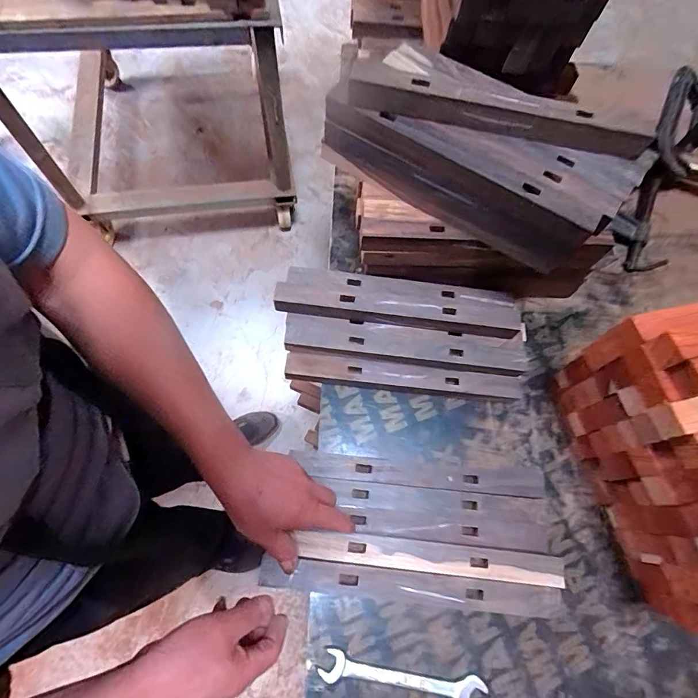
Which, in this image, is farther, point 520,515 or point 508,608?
point 520,515

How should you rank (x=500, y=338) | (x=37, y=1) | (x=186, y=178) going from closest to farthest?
(x=500, y=338)
(x=37, y=1)
(x=186, y=178)

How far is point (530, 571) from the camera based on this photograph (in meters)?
0.442

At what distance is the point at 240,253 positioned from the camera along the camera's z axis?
1485 mm

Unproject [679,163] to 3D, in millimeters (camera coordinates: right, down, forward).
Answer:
(576, -323, 694)

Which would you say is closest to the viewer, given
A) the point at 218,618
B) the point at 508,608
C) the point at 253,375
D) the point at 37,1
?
the point at 218,618

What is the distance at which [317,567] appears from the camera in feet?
1.414

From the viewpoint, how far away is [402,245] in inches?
19.88

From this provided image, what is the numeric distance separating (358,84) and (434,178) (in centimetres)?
13.1

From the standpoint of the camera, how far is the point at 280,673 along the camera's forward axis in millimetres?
996

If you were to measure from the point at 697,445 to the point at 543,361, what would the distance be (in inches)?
10.17

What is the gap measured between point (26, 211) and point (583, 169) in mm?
508

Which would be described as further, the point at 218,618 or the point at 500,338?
the point at 500,338

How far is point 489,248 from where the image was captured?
50.4 cm

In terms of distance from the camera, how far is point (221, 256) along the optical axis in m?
1.475

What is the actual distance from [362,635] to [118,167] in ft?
5.929

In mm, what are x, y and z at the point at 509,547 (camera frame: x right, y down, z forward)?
(190, 235, 472)

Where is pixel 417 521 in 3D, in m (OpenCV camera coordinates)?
(0.083, 0.208, 0.480)

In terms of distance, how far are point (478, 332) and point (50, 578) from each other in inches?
19.94

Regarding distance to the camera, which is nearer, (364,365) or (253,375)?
(364,365)

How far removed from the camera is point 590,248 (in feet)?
1.668

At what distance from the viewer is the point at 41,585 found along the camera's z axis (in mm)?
304

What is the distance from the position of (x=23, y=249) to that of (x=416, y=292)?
0.427 m
